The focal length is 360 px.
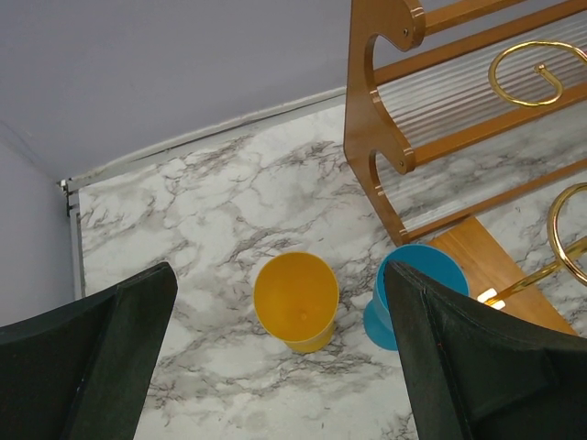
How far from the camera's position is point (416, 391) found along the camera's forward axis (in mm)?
114

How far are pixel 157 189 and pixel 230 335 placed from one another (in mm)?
274

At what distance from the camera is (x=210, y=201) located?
22.69 inches

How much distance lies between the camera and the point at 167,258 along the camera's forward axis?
0.541 m

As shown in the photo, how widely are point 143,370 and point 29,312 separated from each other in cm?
46.7

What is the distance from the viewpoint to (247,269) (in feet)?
1.714

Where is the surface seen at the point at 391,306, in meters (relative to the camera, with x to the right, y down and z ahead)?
(0.037, 0.032, 0.143)

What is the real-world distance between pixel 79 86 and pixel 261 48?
268 mm

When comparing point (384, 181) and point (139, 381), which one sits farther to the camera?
point (384, 181)

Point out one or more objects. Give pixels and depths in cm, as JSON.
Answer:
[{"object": "yellow cup", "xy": [295, 301], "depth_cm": 39.1}]

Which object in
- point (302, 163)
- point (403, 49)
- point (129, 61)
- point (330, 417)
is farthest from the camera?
point (302, 163)

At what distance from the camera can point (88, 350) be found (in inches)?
3.41

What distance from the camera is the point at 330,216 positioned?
546 millimetres

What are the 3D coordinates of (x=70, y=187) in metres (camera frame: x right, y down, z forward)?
(-0.398, -0.066, 0.626)

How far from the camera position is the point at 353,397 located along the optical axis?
1.448 ft

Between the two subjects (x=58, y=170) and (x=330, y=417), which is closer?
(x=330, y=417)

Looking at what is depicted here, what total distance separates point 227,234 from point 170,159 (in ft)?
0.602

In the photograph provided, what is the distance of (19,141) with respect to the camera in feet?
1.790
